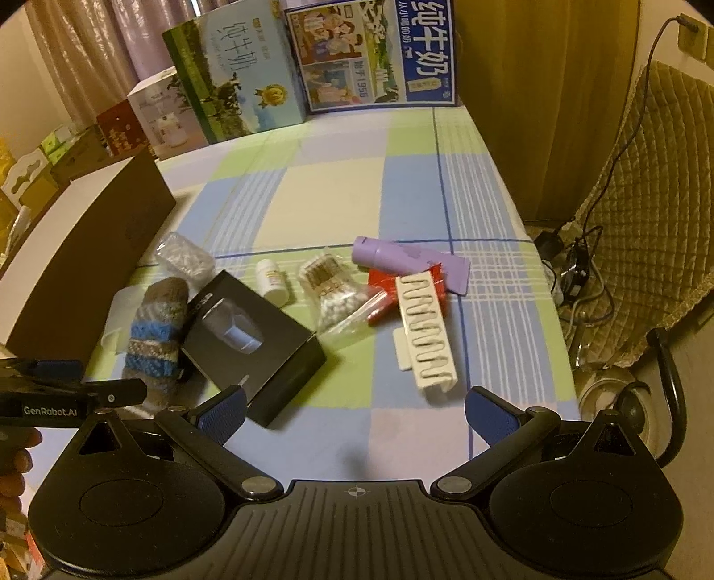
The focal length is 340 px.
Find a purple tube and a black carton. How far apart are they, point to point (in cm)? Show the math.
Purple tube: at (388, 256), depth: about 30.1 cm
Black carton: at (244, 341), depth: about 24.6 cm
Difference in the image plane: about 13.5 cm
Depth difference = 30.1 - 24.6 = 5.5 cm
Straight-line distance = sqrt(difference in the image plane^2 + depth difference^2) = sqrt(13.5^2 + 5.5^2) = 14.6 cm
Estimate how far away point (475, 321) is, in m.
0.275
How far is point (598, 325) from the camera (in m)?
0.573
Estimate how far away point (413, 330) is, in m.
0.231
